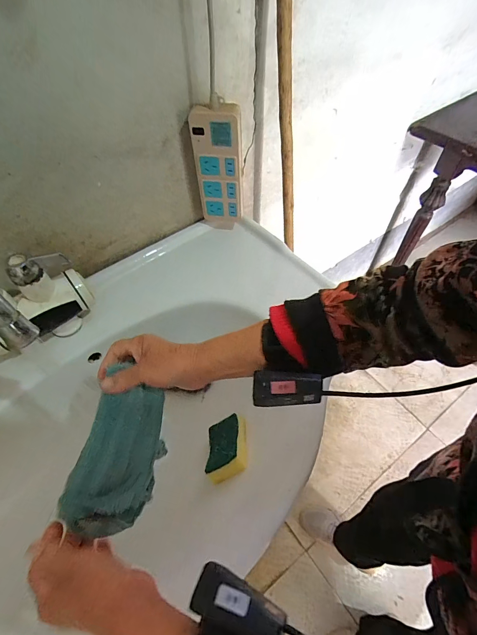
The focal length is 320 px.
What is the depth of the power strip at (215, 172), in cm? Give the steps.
Edge pixels: (215, 105), (229, 227)
Actual span ≈ 22.0 cm
Span in pixels = √((229 - 215)² + (227 - 105)²) = 123 px
Distance = focal length × actual span / span in pixels = 320 × 22.0 / 123 = 57.2 cm
